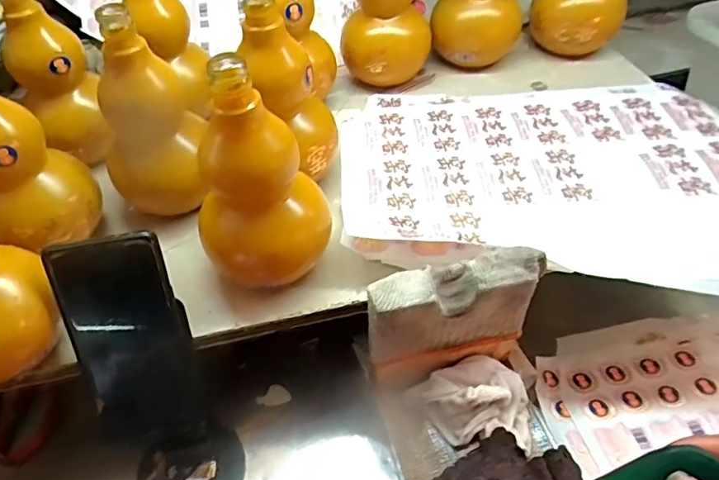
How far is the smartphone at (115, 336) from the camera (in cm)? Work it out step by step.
Edges: (97, 238), (165, 437)
Real span across the line of sight: about 15.6 cm
Apparent span = sqrt((165 - 97)^2 + (437 - 238)^2) = 210 px
Focal length: about 520 px
Distance = focal length * real span / apparent span = 520 * 15.6 / 210 = 38.6 cm
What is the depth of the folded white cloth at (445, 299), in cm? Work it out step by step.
Edges: (368, 308), (545, 269)
Real span across the line of sight: about 14.4 cm
Apparent span = sqrt((545 - 368)^2 + (308 - 269)^2) = 181 px
Distance = focal length * real span / apparent span = 520 * 14.4 / 181 = 41.4 cm
